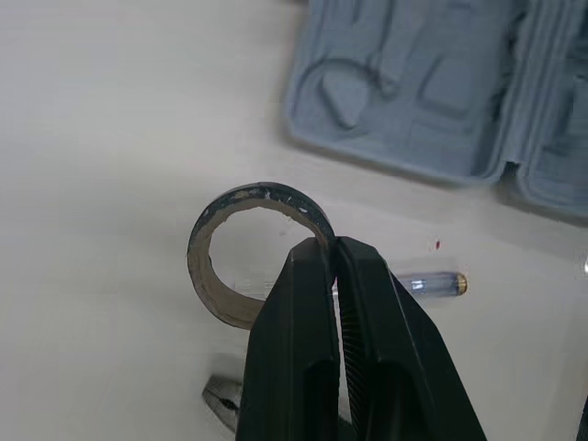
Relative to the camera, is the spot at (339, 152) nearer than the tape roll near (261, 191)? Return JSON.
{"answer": false}
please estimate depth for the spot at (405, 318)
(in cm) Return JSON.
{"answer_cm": 6.6}
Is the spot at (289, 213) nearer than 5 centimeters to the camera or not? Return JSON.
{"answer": false}
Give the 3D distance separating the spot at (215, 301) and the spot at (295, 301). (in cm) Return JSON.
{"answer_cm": 3.9}
